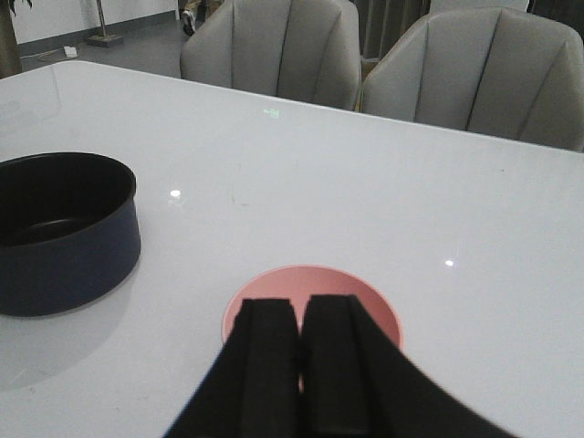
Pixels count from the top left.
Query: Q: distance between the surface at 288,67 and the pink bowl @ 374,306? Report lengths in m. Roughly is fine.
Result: 0.94
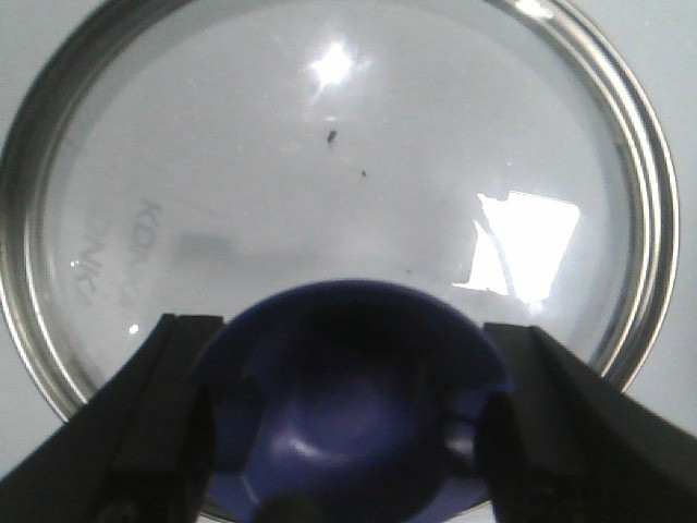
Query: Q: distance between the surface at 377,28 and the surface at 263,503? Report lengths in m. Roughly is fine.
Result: 0.10
